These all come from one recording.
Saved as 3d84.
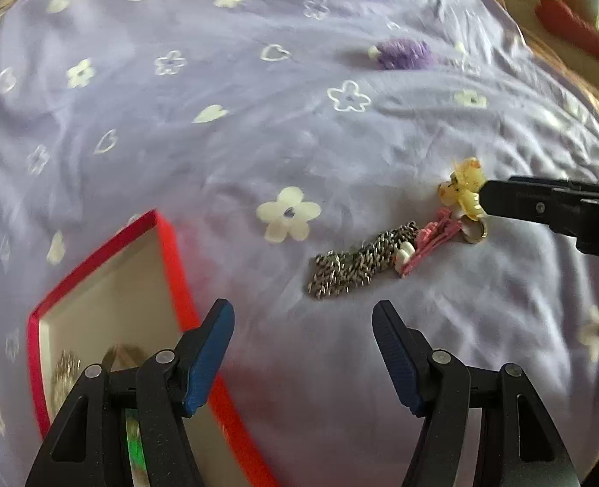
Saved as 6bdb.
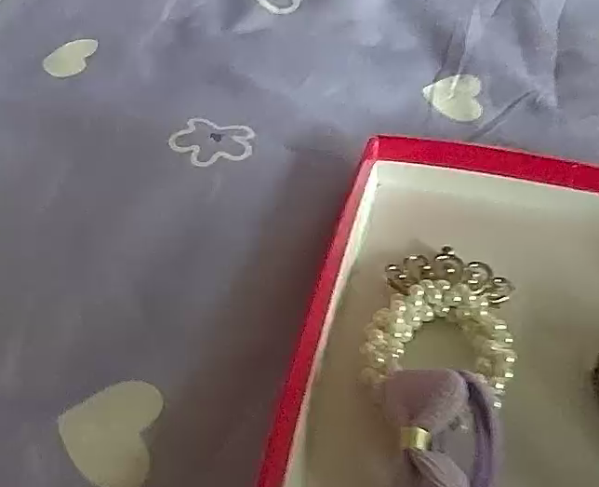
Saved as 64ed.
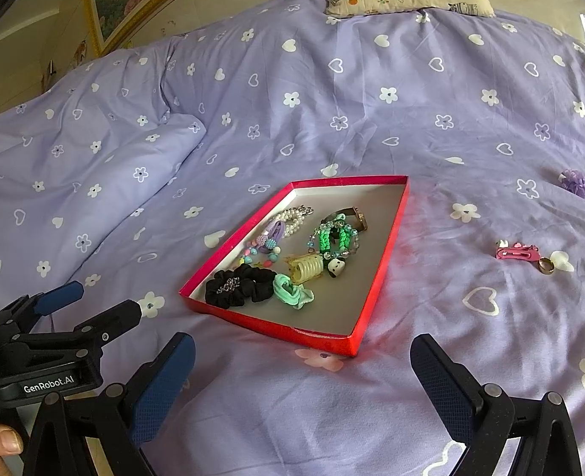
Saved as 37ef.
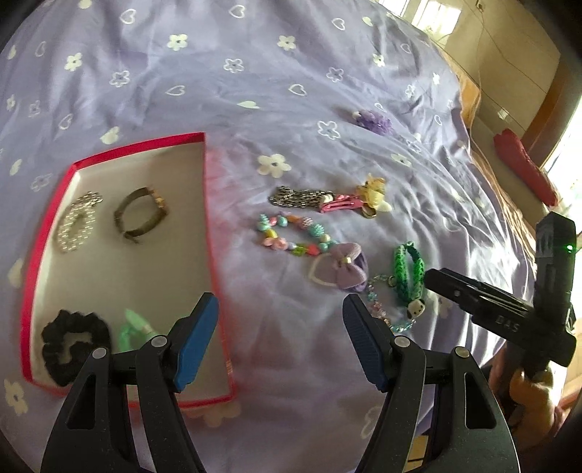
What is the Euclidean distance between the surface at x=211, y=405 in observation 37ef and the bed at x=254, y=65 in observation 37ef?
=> 55.3 cm
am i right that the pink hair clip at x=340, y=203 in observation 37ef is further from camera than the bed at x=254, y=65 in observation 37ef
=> No
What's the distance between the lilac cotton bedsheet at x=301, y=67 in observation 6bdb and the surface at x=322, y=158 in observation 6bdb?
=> 8.4 cm
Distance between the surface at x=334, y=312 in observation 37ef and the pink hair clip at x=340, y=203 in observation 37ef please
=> 12.7 cm
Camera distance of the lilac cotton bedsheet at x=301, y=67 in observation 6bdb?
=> 33.2 cm
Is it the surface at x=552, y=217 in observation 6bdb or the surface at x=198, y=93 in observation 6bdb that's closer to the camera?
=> The surface at x=552, y=217 in observation 6bdb
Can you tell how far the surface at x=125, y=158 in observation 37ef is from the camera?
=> 23.5 cm
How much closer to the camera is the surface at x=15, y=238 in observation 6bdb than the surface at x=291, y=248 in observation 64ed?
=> 9.2 cm
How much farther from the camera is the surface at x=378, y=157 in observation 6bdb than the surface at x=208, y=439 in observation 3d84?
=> 15.4 cm
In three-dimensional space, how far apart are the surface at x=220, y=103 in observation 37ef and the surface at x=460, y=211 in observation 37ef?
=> 47.0 cm
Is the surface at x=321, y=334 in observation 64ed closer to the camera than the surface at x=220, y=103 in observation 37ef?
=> Yes
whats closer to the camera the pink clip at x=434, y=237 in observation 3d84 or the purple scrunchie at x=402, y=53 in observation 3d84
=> The pink clip
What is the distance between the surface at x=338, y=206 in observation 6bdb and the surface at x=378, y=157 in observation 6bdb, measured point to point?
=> 3.6 cm
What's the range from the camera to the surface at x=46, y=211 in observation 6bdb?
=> 25.2 cm
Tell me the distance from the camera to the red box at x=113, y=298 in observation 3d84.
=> 17.4 cm
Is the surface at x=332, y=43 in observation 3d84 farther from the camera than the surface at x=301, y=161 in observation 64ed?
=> No
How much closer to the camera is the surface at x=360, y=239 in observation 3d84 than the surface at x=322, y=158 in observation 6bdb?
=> 11.3 cm
